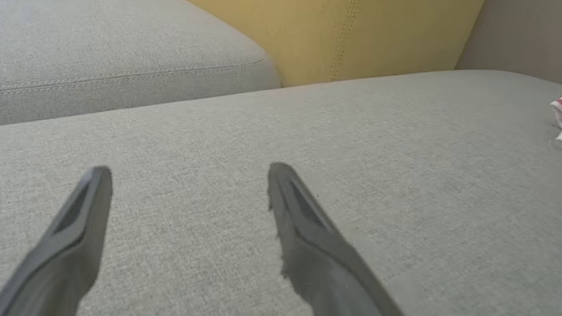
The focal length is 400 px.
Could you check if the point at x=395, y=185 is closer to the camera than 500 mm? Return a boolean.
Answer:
true
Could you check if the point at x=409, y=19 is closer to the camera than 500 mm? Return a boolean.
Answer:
false
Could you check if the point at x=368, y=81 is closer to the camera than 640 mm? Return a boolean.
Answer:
true
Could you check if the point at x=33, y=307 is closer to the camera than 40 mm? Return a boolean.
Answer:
false
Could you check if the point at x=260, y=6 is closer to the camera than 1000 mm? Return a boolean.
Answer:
true
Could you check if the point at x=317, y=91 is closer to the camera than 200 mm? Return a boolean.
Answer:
false
